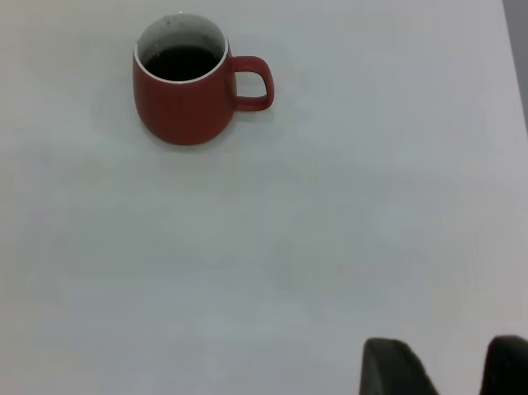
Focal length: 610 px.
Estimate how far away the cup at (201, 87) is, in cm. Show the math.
Real size ≈ 11.4 cm
Edge pixels: (163, 17), (224, 128)
Size in pixels = √((224 − 163)² + (128 − 17)²) = 127 px
Depth = focal length × real size ÷ size in pixels = 610 × 11.4 ÷ 127 = 54.8 cm
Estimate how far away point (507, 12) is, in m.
0.753
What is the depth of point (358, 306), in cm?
50.2
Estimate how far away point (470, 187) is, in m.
0.556
